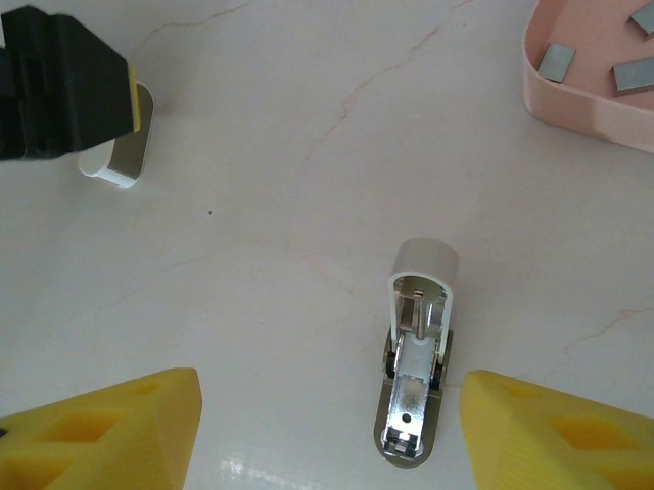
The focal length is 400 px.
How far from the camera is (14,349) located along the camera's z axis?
0.893ft

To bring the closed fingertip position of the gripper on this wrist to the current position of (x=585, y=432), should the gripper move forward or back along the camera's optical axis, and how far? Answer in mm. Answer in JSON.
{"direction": "back", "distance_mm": 23}

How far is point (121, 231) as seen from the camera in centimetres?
25.9

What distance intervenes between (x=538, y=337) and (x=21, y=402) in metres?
0.314

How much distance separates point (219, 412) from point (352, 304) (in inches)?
3.77

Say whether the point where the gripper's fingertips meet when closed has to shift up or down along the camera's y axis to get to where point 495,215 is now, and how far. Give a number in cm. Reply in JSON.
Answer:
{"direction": "up", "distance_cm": 4.8}

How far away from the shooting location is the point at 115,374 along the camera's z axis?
0.244m

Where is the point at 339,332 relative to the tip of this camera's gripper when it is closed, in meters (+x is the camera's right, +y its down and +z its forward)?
(0.006, 0.011, 0.112)

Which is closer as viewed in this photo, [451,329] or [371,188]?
[451,329]

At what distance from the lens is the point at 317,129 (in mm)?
227

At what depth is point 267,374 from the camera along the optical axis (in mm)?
214

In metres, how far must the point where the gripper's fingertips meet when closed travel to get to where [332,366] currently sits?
0.114

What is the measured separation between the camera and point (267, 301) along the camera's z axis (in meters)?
0.220

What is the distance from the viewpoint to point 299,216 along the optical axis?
222 mm

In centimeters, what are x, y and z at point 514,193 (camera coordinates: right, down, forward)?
(9.0, -2.5, 19.0)

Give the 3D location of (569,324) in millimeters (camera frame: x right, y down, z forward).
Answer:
(107, 35, 175)

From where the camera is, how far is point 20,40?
17.0 centimetres

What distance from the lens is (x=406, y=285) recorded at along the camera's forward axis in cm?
13.7

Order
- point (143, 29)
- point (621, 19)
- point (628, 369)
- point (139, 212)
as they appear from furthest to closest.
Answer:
point (143, 29) → point (139, 212) → point (621, 19) → point (628, 369)

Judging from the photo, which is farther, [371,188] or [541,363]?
[371,188]

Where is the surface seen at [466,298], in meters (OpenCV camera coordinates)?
(0.067, 0.025, 0.189)

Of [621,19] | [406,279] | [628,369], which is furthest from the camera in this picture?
[621,19]

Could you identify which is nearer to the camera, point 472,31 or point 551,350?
point 551,350

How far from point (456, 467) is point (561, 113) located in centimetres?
16.3

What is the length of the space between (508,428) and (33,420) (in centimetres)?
8.2

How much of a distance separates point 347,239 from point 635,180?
13.2 cm

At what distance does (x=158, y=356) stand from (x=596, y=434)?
224 millimetres
